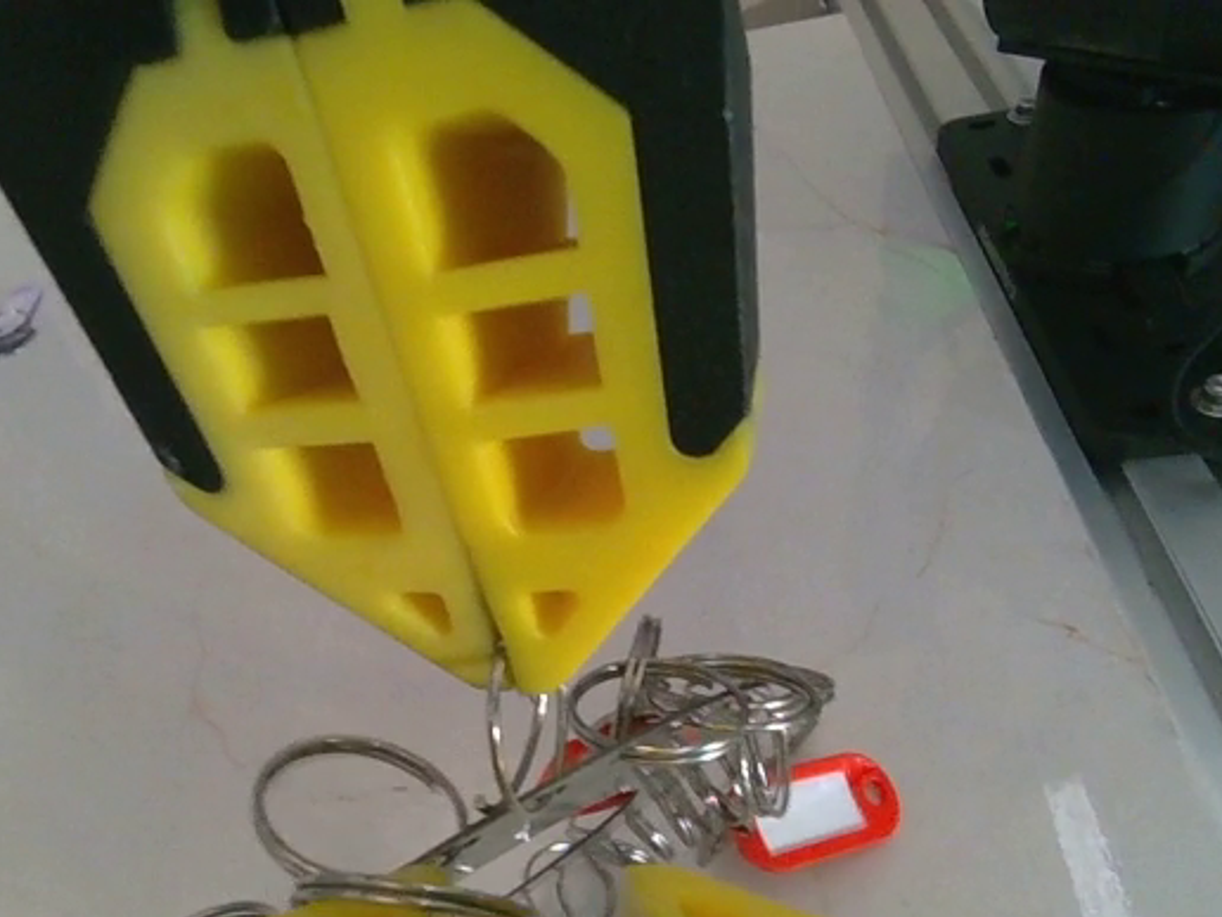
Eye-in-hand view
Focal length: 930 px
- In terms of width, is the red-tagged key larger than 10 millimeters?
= Yep.
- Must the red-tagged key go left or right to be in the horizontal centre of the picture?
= left
